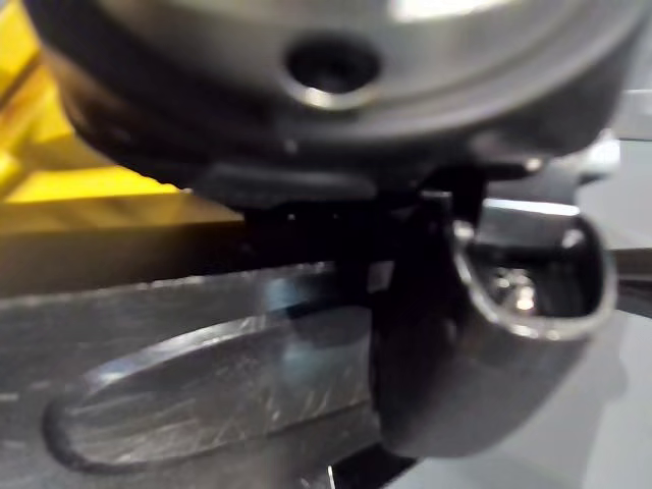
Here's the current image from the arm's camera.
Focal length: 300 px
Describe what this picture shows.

A blurry close-up of dark, shiny mechanical parts, with something bright yellow at the upper left and a pale grey background on the right.

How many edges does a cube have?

Twelve edges

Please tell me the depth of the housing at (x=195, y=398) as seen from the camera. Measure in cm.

6.5 centimetres

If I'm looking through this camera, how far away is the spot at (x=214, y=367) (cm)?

6.3 centimetres

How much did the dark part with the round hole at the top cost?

Can't tell from the photo.

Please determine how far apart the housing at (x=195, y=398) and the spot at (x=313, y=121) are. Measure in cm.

6.0 centimetres

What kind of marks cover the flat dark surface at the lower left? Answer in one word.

Scratches

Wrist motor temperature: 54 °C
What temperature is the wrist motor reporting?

The wrist motor is reporting 54 °C.

